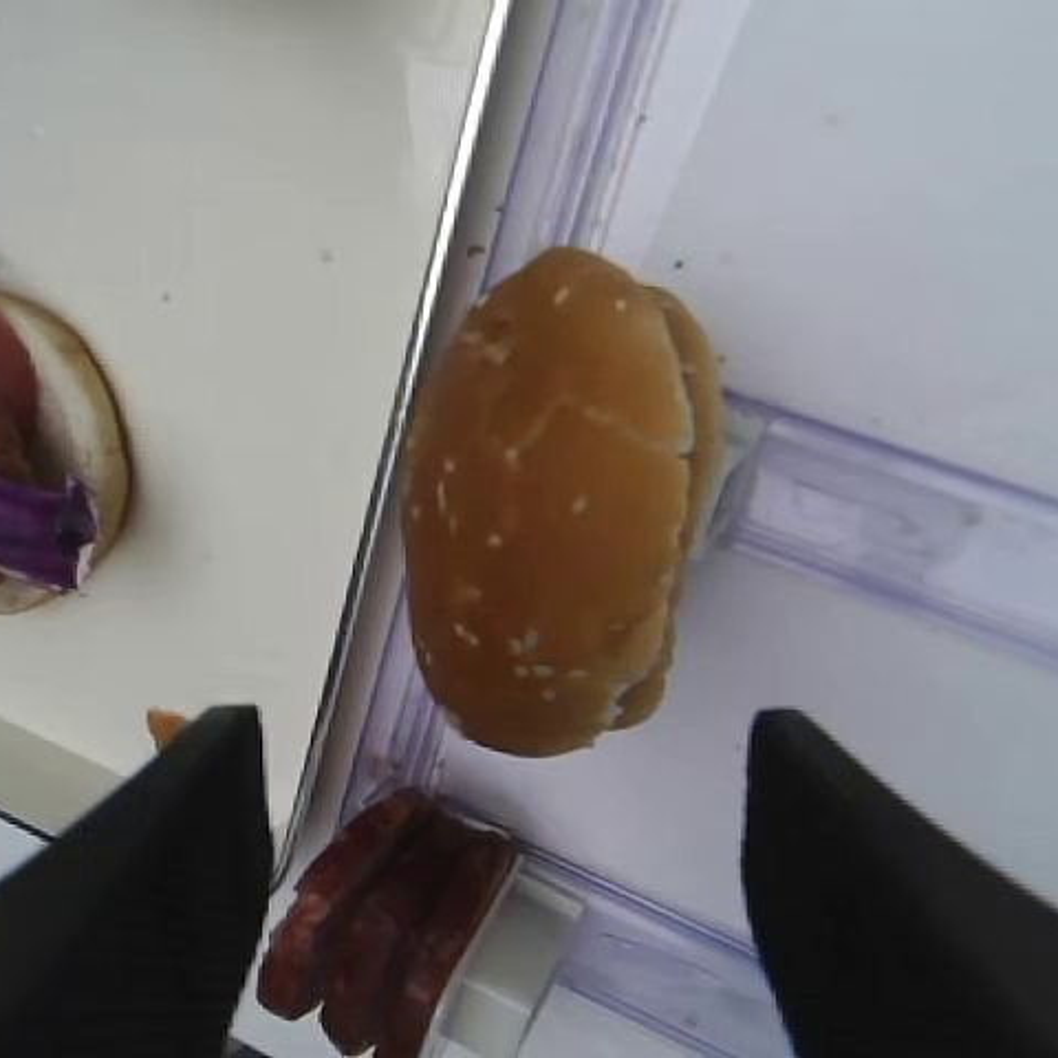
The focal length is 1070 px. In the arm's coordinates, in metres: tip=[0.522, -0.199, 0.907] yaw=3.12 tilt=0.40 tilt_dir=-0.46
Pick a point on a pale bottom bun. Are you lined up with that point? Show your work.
Pale bottom bun: pixel (78, 441)
Where the gripper would land: (601, 674)
Gap right in the image ≈ -0.162 m
Gap up in the image ≈ 0.010 m
Image right, in the arm's axes = (cos(yaw), sin(yaw)) = (cos(3.12), sin(3.12)) = (-1.000, 0.022)
Image up, in the arm's axes = (-sin(yaw), cos(yaw)) = (-0.022, -1.000)
Move = gap right × image right + gap up × image up = -0.162 × (-1.000, 0.022) + 0.010 × (-0.022, -1.000) = (0.162, -0.014) m
New position = tip + move = (0.522, -0.199) + (0.162, -0.014) = (0.684, -0.213) m
Length of the move = √(0.162² + (-0.014)²) = 0.163 m
Lined up (within 0.02 m)? 0.163 ≥ 0.02, so no
